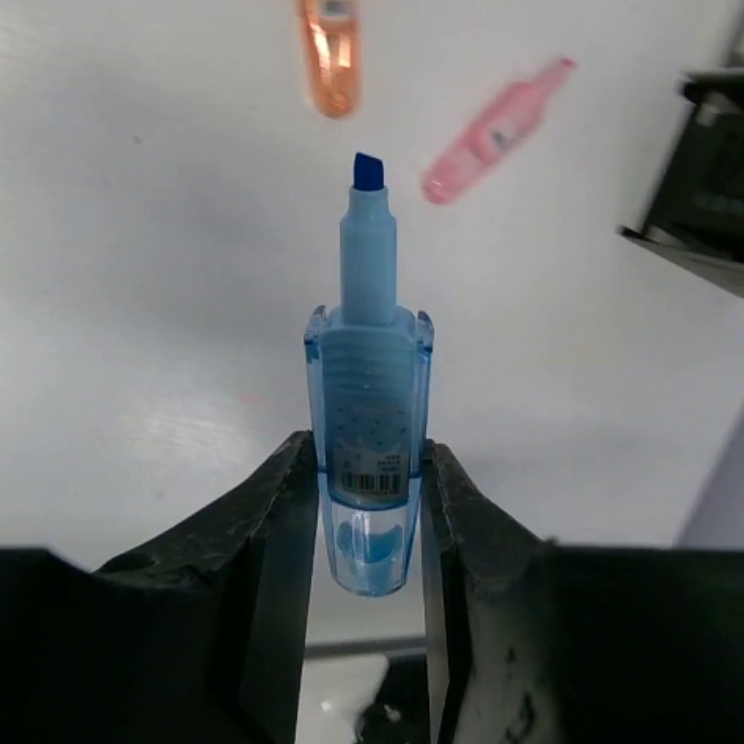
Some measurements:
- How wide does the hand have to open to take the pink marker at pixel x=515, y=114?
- 25 millimetres.
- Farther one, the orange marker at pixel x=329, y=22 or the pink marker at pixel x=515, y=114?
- The pink marker.
